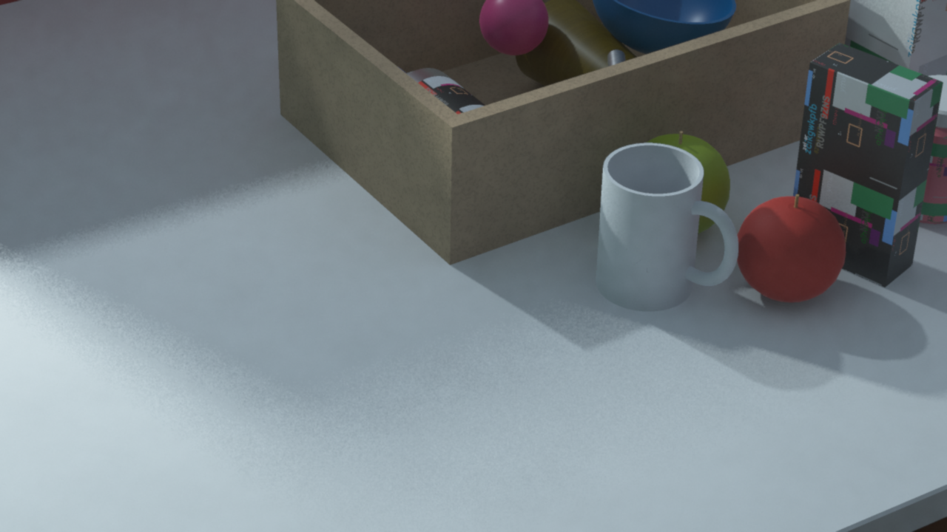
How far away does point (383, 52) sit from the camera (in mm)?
1751

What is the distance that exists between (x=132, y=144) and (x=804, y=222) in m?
0.56

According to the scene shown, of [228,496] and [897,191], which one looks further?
[897,191]

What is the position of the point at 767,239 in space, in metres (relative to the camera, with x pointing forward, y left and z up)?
(1.491, -0.210, 0.019)

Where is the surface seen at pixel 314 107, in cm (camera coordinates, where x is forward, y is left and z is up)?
(168.0, 12.8, 12.8)

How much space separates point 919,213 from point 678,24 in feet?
0.85

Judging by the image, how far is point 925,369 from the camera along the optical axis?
57.78 inches

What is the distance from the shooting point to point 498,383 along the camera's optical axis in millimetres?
1445

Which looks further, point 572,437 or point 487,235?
point 487,235

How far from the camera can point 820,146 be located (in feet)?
5.02

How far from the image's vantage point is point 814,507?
52.93 inches

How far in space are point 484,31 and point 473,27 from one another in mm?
92

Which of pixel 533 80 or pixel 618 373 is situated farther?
pixel 533 80

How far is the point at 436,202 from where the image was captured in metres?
1.55

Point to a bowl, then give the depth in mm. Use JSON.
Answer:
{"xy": [660, 29], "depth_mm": 1671}

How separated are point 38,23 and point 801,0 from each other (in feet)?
2.22

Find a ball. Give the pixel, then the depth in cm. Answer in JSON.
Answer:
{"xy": [513, 24], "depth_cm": 168.6}

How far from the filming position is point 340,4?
5.578 ft

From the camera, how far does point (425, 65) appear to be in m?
1.78
